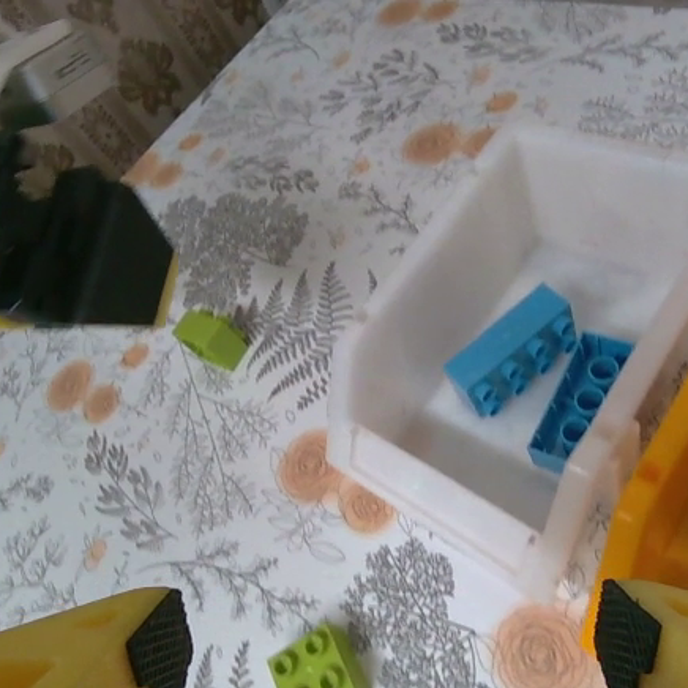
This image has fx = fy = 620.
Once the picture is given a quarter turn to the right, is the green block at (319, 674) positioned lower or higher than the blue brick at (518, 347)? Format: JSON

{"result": "higher"}

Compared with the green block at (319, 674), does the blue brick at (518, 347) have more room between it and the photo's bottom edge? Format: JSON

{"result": "yes"}

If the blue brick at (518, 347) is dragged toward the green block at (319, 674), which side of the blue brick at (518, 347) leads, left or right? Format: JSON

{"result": "left"}

